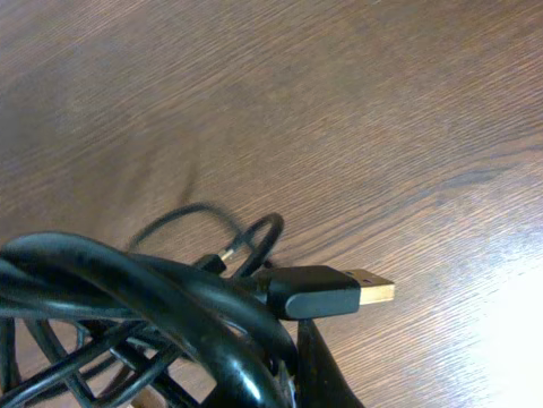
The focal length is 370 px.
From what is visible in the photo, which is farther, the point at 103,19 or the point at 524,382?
the point at 103,19

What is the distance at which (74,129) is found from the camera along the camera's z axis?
0.34 m

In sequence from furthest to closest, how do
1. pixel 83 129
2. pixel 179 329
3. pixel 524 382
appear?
pixel 83 129 → pixel 524 382 → pixel 179 329

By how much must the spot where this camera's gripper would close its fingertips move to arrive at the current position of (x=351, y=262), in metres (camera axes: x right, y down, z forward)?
(0.060, 0.012, 0.194)

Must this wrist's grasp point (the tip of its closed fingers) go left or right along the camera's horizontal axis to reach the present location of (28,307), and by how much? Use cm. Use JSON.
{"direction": "left", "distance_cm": 6.0}

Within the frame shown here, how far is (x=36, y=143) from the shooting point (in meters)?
0.34

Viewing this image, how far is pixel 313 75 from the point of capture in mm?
304

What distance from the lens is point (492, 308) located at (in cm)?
27.0

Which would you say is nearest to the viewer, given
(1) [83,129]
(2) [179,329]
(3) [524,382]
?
(2) [179,329]

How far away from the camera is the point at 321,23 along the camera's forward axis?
0.31 m

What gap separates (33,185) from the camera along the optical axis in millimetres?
340

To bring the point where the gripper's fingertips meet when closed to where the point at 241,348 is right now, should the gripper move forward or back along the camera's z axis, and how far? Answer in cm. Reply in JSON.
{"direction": "back", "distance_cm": 2.5}

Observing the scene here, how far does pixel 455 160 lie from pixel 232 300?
0.25m

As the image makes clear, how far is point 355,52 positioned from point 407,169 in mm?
106

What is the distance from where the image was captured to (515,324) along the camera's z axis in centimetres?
26.7

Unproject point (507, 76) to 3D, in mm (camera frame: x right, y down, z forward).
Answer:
(186, -100, 279)

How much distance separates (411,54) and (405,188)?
0.11 metres

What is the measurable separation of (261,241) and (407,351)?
14.2 cm

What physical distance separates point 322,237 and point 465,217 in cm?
11.1

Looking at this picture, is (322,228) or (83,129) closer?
(322,228)

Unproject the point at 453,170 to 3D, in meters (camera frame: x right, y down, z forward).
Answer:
(0.143, -0.026, 0.281)

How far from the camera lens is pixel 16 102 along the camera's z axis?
0.35 m

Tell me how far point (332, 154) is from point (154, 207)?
0.515 ft

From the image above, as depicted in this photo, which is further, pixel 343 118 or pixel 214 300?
pixel 343 118

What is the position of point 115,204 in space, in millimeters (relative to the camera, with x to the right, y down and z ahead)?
(-135, 0, 325)

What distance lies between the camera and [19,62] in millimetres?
350

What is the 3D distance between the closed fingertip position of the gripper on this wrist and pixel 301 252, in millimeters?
202
